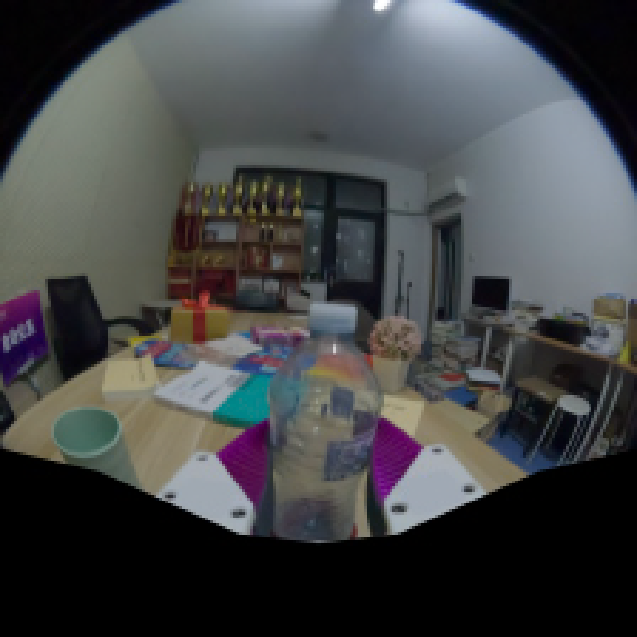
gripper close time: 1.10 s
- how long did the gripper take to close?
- the gripper took 1.10 s to close.
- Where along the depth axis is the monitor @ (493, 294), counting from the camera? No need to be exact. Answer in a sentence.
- The monitor @ (493, 294) has a depth from the camera of 226 centimeters.
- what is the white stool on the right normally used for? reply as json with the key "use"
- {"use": "sitting on"}
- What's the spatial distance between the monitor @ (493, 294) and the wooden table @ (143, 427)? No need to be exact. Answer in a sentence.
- The vector from the monitor @ (493, 294) to the wooden table @ (143, 427) has a length of 299 centimeters.
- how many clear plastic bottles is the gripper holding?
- the gripper is holding one clear plastic bottle.
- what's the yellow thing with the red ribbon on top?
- a gift box
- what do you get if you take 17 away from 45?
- it's 28
